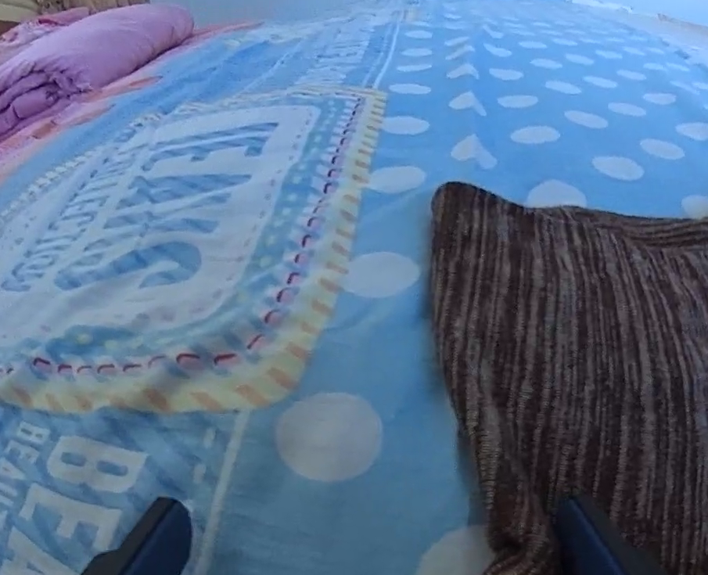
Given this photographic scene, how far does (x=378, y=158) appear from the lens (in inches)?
10.11

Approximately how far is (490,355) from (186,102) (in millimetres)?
408

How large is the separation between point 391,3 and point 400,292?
895 mm

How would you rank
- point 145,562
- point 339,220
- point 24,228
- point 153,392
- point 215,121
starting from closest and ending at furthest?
point 145,562, point 153,392, point 339,220, point 24,228, point 215,121

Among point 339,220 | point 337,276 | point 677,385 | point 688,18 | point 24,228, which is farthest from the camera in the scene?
point 688,18

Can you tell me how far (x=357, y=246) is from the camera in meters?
0.20

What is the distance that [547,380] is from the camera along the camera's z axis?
0.407 feet

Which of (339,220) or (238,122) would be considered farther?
(238,122)

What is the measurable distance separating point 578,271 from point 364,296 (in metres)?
0.08

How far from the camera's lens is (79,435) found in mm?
138

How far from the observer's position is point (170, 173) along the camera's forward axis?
0.951 feet

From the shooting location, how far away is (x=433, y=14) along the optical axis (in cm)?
66.6

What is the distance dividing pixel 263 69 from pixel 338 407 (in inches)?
17.34

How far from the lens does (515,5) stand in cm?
76.7

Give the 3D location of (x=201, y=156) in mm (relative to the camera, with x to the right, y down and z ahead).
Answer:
(-100, -90, 301)

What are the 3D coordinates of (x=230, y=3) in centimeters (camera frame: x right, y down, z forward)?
(-53.1, -126.0, 177.9)

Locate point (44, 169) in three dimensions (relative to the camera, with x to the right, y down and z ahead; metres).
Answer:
(-0.294, -0.126, 0.382)

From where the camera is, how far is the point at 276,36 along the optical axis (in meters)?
0.65

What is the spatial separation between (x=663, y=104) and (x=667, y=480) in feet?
1.13

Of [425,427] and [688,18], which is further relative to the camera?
[688,18]

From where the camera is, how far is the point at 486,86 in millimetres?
347

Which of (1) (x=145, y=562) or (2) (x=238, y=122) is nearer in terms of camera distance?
(1) (x=145, y=562)

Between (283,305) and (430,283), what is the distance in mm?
53
